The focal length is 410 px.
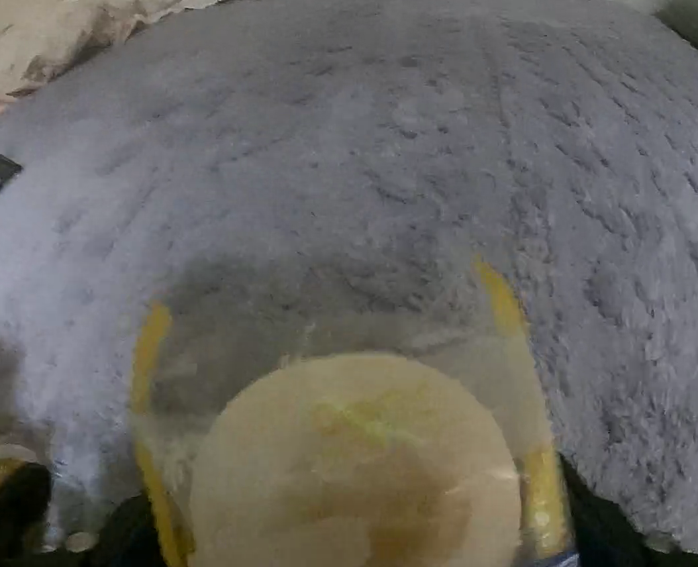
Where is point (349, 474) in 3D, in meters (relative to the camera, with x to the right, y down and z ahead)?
(0.000, 0.032, 0.063)

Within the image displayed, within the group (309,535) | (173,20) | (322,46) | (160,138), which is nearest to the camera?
(309,535)

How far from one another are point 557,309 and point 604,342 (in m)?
0.020

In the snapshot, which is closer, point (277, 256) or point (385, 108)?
point (277, 256)

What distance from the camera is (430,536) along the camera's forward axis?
0.058 metres

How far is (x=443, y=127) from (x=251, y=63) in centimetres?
17.6

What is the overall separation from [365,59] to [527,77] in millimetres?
115

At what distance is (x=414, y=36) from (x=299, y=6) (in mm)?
208

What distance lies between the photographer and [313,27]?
0.338 meters

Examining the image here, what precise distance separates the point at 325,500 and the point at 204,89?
283mm

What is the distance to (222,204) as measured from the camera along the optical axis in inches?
6.64

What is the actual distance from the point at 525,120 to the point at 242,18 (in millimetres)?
387

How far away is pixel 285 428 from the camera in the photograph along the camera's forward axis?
68mm

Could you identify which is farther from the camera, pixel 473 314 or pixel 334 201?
pixel 334 201

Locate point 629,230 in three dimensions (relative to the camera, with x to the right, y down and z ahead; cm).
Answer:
(12.1, -2.8, 14.7)

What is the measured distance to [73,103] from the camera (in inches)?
12.19

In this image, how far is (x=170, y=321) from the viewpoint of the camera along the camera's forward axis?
0.133m

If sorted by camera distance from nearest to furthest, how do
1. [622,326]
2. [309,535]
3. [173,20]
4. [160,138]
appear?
1. [309,535]
2. [622,326]
3. [160,138]
4. [173,20]

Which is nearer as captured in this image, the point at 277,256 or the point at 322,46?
the point at 277,256

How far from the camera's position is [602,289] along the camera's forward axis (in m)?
0.128

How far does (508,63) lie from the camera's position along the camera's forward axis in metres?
0.261

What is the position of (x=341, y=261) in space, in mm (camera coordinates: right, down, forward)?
(-3, -8, 143)

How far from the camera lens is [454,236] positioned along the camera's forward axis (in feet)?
0.484
